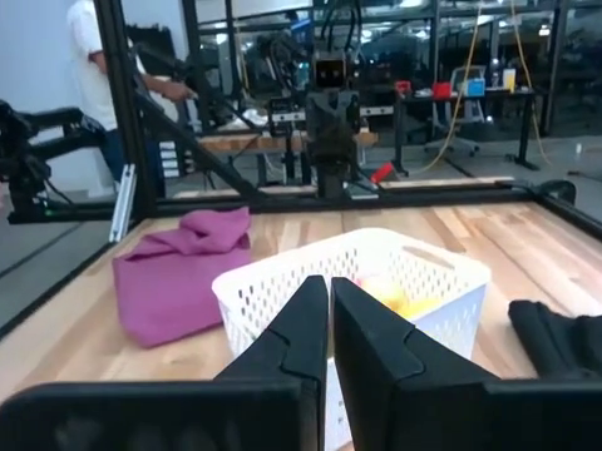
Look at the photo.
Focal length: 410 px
[request] distance camera pixel (x=591, y=138)
[reply] approximately 444 cm
[request] distance camera pixel (x=33, y=133)
[reply] approximately 78 cm
[request] distance camera pixel (x=365, y=393)
[reply] approximately 8 cm
[request] distance camera pixel (x=379, y=271)
[reply] approximately 41 cm
[request] distance camera pixel (x=331, y=432)
[reply] approximately 26 cm
[request] distance camera pixel (x=361, y=321)
[reply] approximately 8 cm
[request] For this image, determine the depth of pixel (x=343, y=353).
[reply] approximately 9 cm
